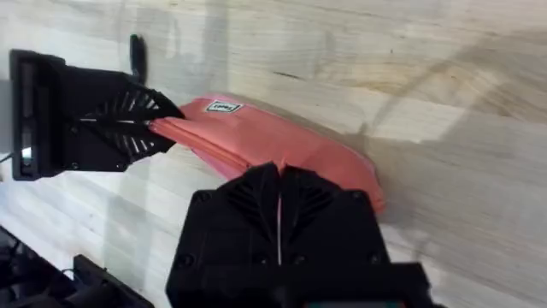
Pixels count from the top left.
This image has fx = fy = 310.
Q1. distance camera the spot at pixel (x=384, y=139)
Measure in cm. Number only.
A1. 28.2

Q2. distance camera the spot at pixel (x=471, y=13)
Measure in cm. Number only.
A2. 23.7

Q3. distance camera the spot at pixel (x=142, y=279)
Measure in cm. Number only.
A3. 49.2

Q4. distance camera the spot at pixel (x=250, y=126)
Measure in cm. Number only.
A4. 27.6

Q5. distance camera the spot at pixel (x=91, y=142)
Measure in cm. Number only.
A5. 26.5

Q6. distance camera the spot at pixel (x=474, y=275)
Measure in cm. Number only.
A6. 26.3

